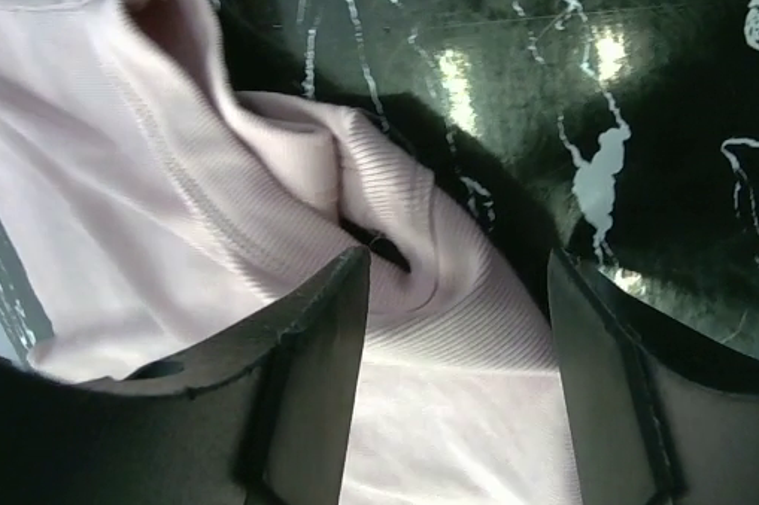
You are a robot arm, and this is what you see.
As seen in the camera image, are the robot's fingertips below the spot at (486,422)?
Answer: No
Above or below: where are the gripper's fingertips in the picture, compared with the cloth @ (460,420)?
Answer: Above
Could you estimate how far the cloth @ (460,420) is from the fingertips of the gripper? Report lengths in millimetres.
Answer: Approximately 88mm
